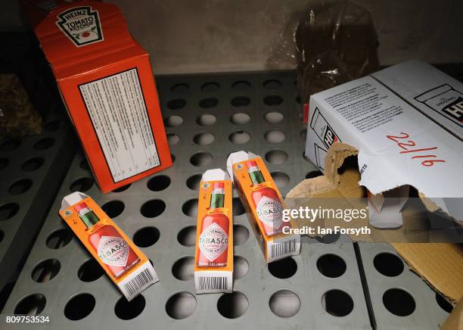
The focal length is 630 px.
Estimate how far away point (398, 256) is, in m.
0.754
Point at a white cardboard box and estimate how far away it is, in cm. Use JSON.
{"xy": [396, 133], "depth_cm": 73.4}
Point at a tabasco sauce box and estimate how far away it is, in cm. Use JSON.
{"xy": [214, 234], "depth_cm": 73.9}
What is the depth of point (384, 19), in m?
0.953
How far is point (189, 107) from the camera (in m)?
0.978
